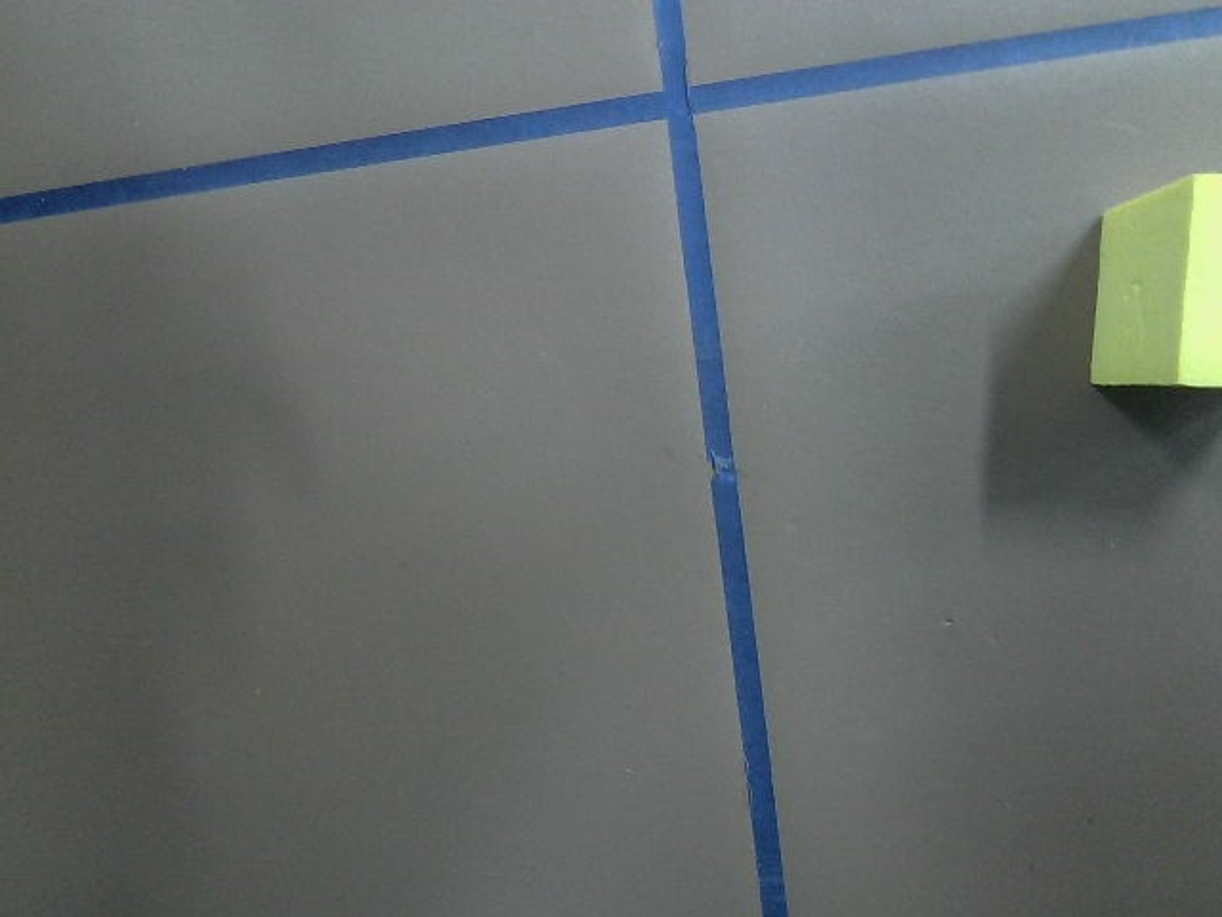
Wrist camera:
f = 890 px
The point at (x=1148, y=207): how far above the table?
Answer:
Approx. 0.030 m.
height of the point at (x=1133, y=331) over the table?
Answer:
Approx. 0.028 m.
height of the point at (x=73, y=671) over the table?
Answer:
Approx. 0.000 m.
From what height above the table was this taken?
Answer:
Approx. 0.334 m.
